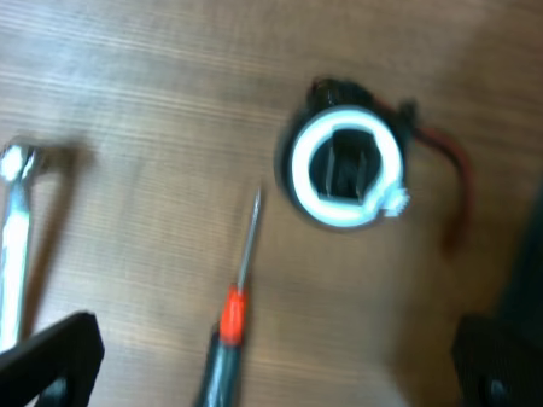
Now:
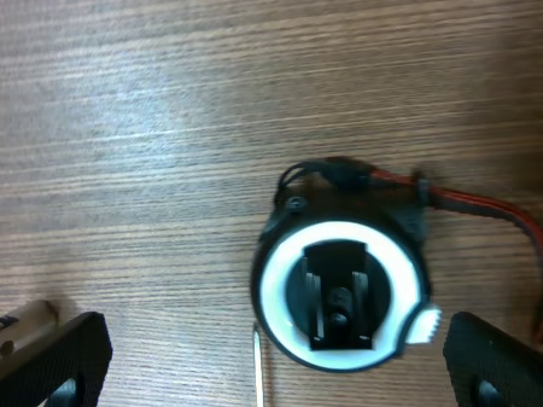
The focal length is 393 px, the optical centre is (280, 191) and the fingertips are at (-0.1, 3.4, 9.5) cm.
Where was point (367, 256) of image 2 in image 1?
[372, 144]
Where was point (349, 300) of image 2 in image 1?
[353, 170]
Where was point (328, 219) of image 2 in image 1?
[355, 111]
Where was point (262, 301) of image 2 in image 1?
[292, 160]
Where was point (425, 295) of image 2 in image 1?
[401, 180]
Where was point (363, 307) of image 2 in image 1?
[362, 177]
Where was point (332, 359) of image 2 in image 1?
[331, 210]
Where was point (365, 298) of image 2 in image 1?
[364, 172]
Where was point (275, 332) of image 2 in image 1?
[295, 184]
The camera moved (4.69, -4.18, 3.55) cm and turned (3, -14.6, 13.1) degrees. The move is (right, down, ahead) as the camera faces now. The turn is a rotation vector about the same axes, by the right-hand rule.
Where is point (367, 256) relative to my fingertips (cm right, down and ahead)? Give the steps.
In image 1: (372, 144)
Lens distortion: small
Without the rotation = (372, 144) rotated by (-3, 14.6, -13.1) degrees = (473, 128)
Parallax in y = 128 - 256 = -128 px
Pixels from centre = 128 - 191 = -63 px
Depth = (focal length × move down - pixels from centre × move ahead) / parallax = (393 × (-4.18) - (-63) × 3.55) / (-128) = (-1642.74 - (-223.65)) / (-128) = -1419.09 / (-128) = 11.1 cm
Right of the camera = (x - centre x) × depth / focal length = (367 - 280) × 11.1 / 393 = 2.5 cm
Down from the camera = (y - centre y) × depth / focal length = (256 - 191) × 11.1 / 393 = 1.8 cm
From the fingertips = (right, down, depth) - fingertips = (2.5, 1.8, 11.1) - (-0.1, 3.4, 9.5) = (2.6, -1.6, 1.6) cm
Between the fingers? no
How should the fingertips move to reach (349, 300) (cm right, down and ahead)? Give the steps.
In image 1: (353, 170)
Lens distortion: small
Without the rotation = (353, 170) rotated by (-3, 14.6, -13.1) degrees = (458, 160)
Parallax in y = 160 - 300 = -140 px
Pixels from centre = 160 - 191 = -31 px
Depth = (focal length × move down - pixels from centre × move ahead) / parallax = (393 × (-4.18) - (-31) × 3.55) / (-140) = (-1642.74 - (-110.05)) / (-140) = -1532.69 / (-140) = 10.9 cm
Right of the camera = (x - centre x) × depth / focal length = (349 - 280) × 10.9 / 393 = 1.9 cm
Down from the camera = (y - centre y) × depth / focal length = (300 - 191) × 10.9 / 393 = 3.0 cm
From the fingertips = (right, down, depth) - fingertips = (1.9, 3.0, 10.9) - (-0.1, 3.4, 9.5) = (2.0, -0.4, 1.4) cm
Between the fingers? maybe
